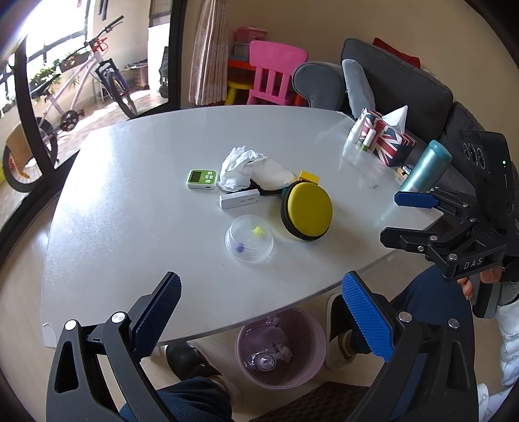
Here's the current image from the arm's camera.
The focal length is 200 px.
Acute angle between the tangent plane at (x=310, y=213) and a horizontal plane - 32 degrees
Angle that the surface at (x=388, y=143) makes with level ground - 89 degrees
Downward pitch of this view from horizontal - 49 degrees
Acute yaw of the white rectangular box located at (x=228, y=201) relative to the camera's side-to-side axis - 22 degrees
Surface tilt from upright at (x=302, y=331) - 3 degrees
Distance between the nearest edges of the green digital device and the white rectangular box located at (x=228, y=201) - 35 mm
